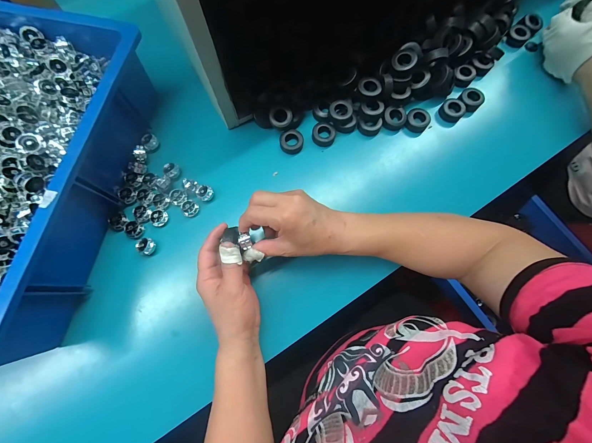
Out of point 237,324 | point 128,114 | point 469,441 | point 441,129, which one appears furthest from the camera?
point 441,129

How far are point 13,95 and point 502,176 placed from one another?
85.7 centimetres

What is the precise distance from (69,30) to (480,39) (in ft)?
2.227

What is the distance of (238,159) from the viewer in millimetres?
422

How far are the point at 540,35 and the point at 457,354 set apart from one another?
0.707 m

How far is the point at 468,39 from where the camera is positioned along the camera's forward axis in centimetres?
46.6

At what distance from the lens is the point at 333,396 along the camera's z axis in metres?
0.286

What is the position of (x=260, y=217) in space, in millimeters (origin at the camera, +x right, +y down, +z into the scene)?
(-39, -5, 283)

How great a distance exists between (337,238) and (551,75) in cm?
60.8

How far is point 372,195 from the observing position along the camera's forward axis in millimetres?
411

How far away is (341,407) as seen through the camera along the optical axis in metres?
0.263

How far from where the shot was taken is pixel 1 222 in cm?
28.8

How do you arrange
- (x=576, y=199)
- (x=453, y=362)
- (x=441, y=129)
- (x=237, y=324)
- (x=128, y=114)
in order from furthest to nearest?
(x=576, y=199)
(x=441, y=129)
(x=128, y=114)
(x=237, y=324)
(x=453, y=362)

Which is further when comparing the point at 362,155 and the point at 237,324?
the point at 362,155

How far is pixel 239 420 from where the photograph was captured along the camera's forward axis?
277 millimetres

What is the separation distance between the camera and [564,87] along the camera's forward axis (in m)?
0.493

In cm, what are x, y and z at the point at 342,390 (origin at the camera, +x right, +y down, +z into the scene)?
(5.0, 18.4, 28.4)

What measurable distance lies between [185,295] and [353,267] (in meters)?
0.237

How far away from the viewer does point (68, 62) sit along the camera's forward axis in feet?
1.202

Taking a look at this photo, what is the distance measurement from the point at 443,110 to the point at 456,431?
1.532ft

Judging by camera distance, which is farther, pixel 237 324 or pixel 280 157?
pixel 280 157

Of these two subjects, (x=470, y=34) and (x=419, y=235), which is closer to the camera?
(x=419, y=235)

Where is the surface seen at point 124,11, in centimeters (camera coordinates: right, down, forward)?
(-34.1, -41.8, 51.6)
